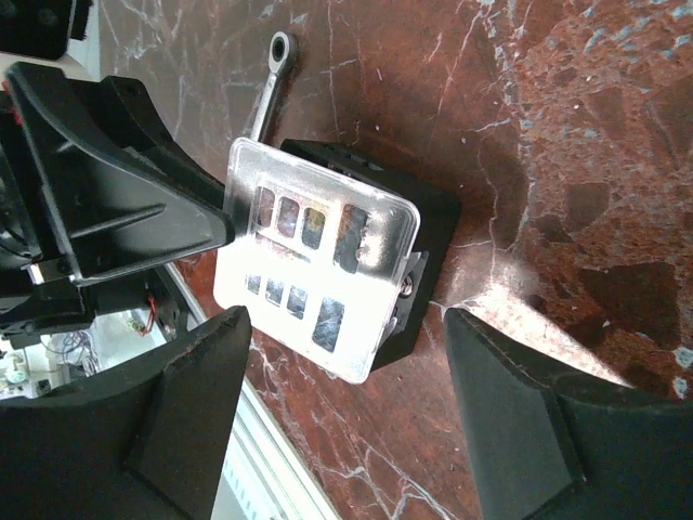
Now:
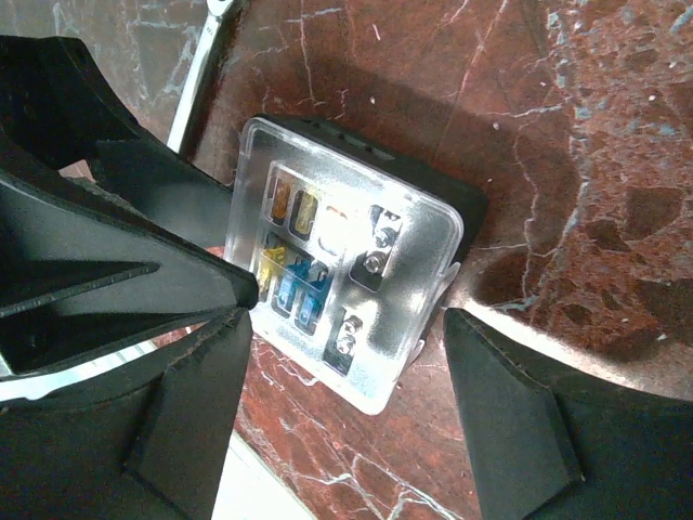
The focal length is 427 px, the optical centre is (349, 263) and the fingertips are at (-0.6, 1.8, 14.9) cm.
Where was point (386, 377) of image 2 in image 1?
[365, 351]
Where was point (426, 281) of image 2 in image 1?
[392, 265]
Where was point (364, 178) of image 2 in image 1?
[337, 182]
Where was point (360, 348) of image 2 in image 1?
[342, 327]
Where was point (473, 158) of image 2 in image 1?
[449, 168]
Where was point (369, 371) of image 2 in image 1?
[351, 346]
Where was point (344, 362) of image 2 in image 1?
[330, 341]
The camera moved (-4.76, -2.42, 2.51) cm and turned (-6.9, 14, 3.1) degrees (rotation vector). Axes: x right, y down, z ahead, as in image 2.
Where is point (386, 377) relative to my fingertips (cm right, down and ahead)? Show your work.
Match in image 1: (365, 351)
Lens distortion: small
Corrected for the turn = (365, 351) rotated by (6.9, -14, -3.1) degrees = (263, 301)
Shift in x = 263 - 386 = -123 px
Pixels from centre = 263 - 349 = -86 px
Depth = (focal length × move right - pixels from centre × move ahead) / shift = (427 × (-4.76) - (-86) × 2.51) / (-123) = (-2032.52 - (-215.86)) / (-123) = -1816.66 / (-123) = 14.8 cm
Right of the camera = (x - centre x) × depth / focal length = (386 - 349) × 14.8 / 427 = 1.3 cm
Down from the camera = (y - centre y) × depth / focal length = (377 - 263) × 14.8 / 427 = 4.0 cm
Offset = (right, down, depth) - fingertips = (1.3, 4.0, 14.8) - (-0.6, 1.8, 14.9) = (1.9, 2.2, -0.1) cm
Between the fingers? maybe
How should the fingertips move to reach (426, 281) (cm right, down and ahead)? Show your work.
Match in image 1: (392, 265)
Lens distortion: small
Corrected for the turn = (392, 265) rotated by (6.9, -14, -3.1) degrees = (286, 213)
Shift in x = 286 - 426 = -140 px
Pixels from centre = 286 - 349 = -63 px
Depth = (focal length × move right - pixels from centre × move ahead) / shift = (427 × (-4.76) - (-63) × 2.51) / (-140) = (-2032.52 - (-158.13)) / (-140) = -1874.39 / (-140) = 13.4 cm
Right of the camera = (x - centre x) × depth / focal length = (426 - 349) × 13.4 / 427 = 2.4 cm
Down from the camera = (y - centre y) × depth / focal length = (281 - 263) × 13.4 / 427 = 0.6 cm
Offset = (right, down, depth) - fingertips = (2.4, 0.6, 13.4) - (-0.6, 1.8, 14.9) = (3.0, -1.2, -1.5) cm
Between the fingers? no
